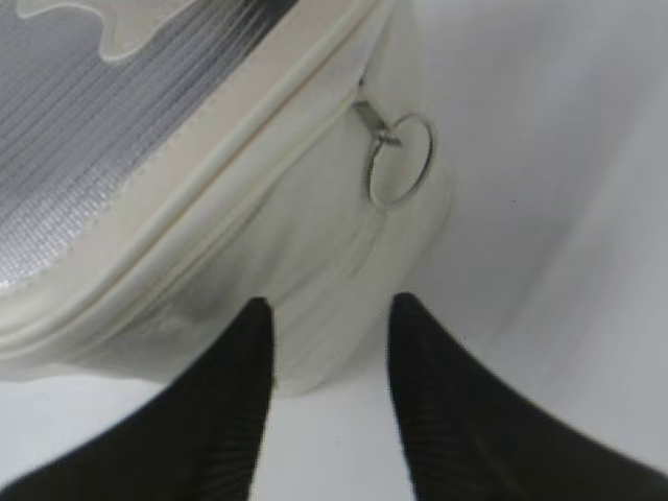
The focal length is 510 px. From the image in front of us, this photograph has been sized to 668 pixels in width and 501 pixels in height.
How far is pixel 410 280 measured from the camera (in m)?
0.206

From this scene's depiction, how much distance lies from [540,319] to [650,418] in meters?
0.044

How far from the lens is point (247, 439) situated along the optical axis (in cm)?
10.0

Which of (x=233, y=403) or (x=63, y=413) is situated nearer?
(x=233, y=403)

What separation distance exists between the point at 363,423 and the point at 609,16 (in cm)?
19.5

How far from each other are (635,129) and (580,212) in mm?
39

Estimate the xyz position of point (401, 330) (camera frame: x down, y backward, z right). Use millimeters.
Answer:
(21, -110, 14)

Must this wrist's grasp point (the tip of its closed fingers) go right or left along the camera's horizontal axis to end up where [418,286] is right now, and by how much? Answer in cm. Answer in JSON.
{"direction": "right", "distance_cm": 3.4}

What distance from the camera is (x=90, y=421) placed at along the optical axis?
0.236 m

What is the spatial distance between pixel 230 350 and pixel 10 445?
221mm

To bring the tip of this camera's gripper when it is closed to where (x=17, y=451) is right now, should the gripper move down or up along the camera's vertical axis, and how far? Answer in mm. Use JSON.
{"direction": "down", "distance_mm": 79}

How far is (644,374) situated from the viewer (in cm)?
16.7

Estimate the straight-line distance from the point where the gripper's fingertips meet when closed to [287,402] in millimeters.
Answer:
96

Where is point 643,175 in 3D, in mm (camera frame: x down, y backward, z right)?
(-21, -190, 113)

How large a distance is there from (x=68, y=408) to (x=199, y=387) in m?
0.200

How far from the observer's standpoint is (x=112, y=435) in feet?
0.226

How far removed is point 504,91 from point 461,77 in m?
0.021

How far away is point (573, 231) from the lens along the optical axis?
0.192 meters

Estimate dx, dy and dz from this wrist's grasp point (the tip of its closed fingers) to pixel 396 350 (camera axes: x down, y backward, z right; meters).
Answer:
(0.001, 0.007, 0.015)

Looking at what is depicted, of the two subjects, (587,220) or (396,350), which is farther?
(587,220)

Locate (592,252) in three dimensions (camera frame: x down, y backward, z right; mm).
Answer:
(7, -187, 93)

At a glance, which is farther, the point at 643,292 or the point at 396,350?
the point at 643,292

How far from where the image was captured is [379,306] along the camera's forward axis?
20.3cm

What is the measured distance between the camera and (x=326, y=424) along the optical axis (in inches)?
7.74

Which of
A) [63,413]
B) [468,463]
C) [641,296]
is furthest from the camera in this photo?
[63,413]

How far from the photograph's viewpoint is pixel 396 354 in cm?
11.5

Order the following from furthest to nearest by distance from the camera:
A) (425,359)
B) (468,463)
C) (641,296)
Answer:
(641,296)
(425,359)
(468,463)
